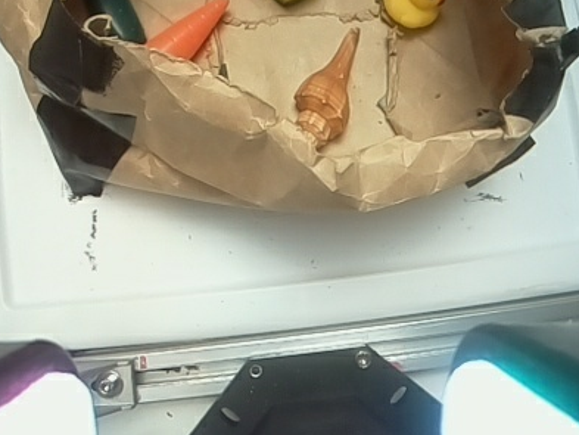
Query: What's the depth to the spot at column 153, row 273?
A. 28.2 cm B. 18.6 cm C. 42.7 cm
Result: A. 28.2 cm
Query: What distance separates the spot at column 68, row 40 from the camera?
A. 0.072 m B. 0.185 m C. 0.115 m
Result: B. 0.185 m
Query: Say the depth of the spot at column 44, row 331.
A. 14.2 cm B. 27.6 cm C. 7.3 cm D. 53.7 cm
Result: B. 27.6 cm
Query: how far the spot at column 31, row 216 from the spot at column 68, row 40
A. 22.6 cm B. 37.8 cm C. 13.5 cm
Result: C. 13.5 cm
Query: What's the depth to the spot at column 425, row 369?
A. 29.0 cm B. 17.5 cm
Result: A. 29.0 cm
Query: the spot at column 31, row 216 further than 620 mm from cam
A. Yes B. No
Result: B. No
